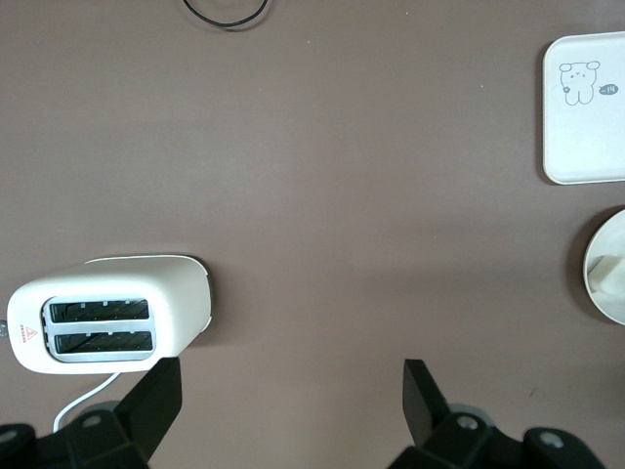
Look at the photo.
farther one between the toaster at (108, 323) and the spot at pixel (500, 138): the spot at pixel (500, 138)
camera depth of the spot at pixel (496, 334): 63 centimetres
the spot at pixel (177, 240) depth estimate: 62 centimetres
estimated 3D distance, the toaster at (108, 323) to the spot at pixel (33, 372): 29 centimetres
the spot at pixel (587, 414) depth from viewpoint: 64 centimetres
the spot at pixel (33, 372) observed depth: 66 centimetres
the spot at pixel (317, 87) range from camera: 59 centimetres
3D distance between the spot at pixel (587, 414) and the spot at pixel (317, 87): 71 centimetres
